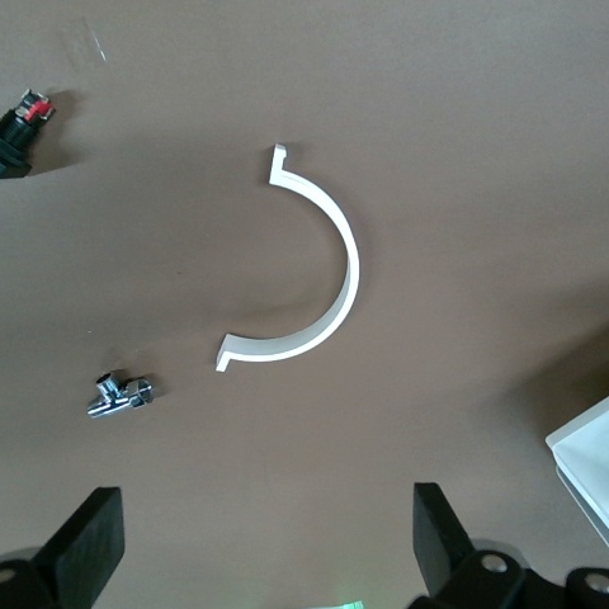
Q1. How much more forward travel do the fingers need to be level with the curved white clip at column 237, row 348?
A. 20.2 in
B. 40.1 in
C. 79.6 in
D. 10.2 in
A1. D

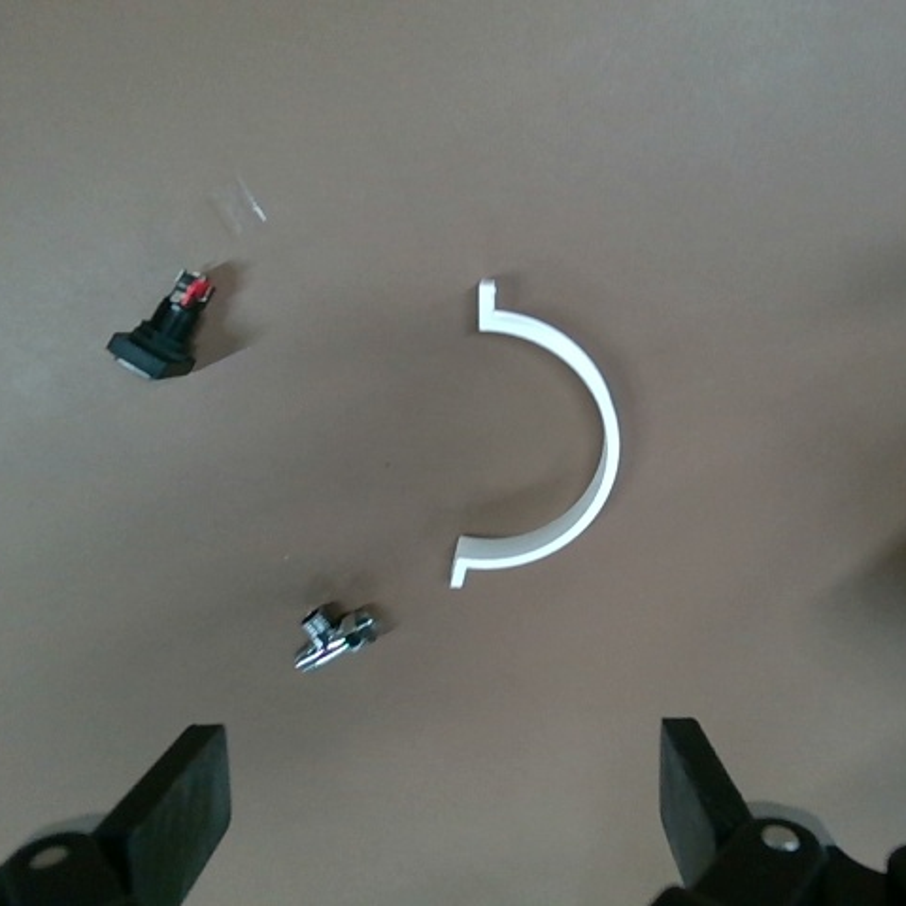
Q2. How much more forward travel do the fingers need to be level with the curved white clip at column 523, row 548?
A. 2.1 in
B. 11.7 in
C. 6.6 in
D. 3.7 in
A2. B

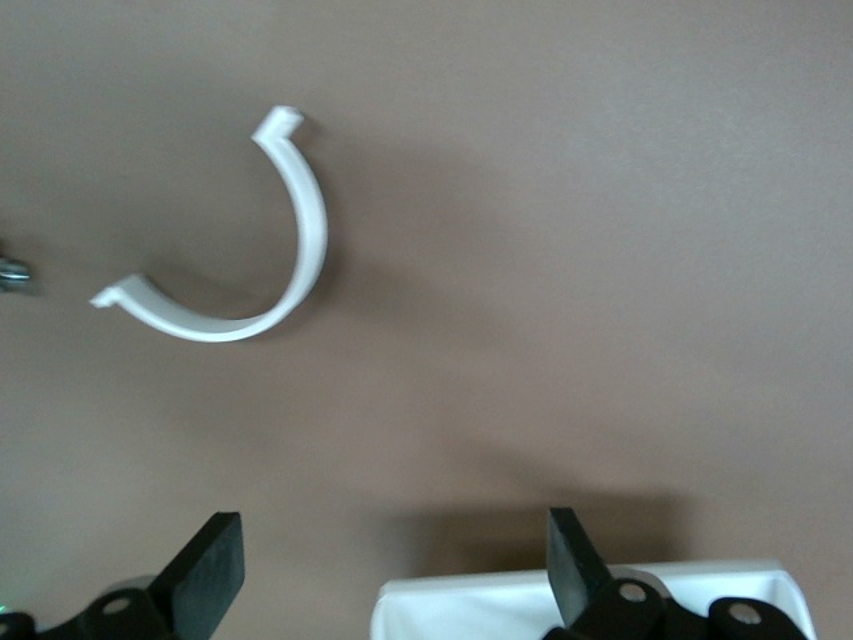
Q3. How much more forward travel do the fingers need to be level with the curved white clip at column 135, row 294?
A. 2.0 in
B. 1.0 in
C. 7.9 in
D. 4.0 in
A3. C

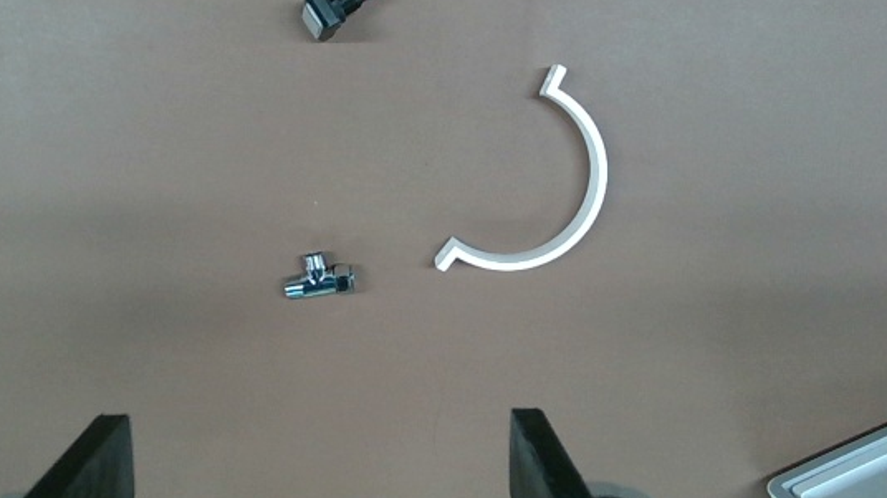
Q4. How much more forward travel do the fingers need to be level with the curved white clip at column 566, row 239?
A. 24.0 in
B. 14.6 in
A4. B

